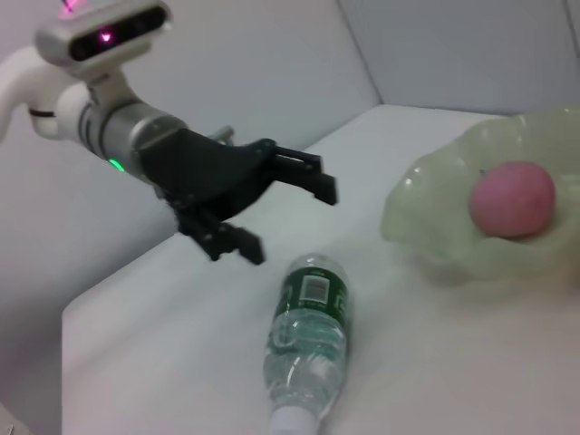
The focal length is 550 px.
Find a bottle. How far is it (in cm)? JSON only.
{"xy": [308, 344], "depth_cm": 38.6}
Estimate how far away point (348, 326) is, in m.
0.46
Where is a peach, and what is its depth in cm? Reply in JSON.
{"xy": [512, 198], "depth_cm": 42.6}
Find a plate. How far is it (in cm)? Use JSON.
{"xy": [434, 227], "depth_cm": 49.9}
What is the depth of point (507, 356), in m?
0.36
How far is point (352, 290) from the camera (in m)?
0.51
